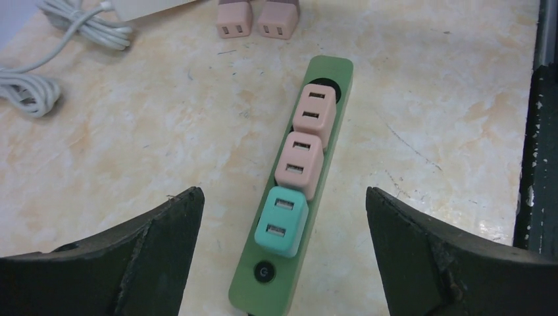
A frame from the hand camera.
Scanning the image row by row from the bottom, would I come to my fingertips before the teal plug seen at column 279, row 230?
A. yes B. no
B
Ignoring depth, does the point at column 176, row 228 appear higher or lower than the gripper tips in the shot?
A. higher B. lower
B
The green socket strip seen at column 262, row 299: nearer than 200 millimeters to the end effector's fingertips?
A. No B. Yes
B
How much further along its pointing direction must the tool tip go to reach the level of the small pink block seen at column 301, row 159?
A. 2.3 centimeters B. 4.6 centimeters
B
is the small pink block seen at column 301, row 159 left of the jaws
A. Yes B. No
B
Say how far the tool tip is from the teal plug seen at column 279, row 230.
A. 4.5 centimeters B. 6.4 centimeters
A
